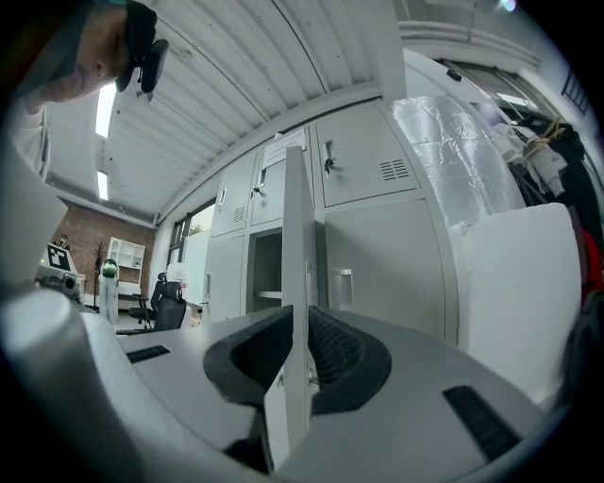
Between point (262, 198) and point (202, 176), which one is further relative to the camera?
point (202, 176)

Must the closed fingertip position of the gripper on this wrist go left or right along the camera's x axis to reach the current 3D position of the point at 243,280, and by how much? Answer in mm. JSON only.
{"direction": "left", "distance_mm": 202}

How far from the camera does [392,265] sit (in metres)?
0.28

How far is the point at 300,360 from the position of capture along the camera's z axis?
0.335ft

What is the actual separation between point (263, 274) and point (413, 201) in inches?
21.52

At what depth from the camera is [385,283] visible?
28.1 centimetres

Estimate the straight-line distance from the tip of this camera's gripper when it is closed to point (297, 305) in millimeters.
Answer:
5

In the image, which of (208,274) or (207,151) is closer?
(208,274)

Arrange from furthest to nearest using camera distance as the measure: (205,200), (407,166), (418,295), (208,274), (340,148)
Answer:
(205,200)
(208,274)
(340,148)
(407,166)
(418,295)

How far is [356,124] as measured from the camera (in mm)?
423

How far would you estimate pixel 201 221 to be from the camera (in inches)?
97.57

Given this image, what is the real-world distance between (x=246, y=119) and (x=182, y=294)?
202.0 centimetres

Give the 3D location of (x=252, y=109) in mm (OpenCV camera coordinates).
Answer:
(-545, -1438, 1219)

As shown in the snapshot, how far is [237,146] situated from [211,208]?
133.1 cm

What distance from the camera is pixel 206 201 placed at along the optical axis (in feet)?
7.99

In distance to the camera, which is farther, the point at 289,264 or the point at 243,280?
the point at 243,280

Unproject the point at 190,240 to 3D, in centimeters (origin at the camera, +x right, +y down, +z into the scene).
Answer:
(-227.6, 2.6, 249.1)

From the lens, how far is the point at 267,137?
1.41m

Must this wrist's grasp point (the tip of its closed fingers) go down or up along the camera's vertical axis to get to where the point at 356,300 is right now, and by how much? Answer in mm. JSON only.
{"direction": "down", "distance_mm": 88}

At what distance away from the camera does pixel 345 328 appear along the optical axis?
0.252 ft

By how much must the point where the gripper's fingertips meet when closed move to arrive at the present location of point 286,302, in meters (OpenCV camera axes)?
(-0.005, -0.001, 0.003)

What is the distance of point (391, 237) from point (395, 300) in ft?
0.47

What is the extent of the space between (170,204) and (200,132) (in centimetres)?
222.9

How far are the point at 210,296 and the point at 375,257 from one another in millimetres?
658

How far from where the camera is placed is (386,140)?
35.7 cm

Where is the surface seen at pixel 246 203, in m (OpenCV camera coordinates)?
(-0.233, -0.152, 0.578)

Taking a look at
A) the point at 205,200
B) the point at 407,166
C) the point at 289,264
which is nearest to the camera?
the point at 289,264
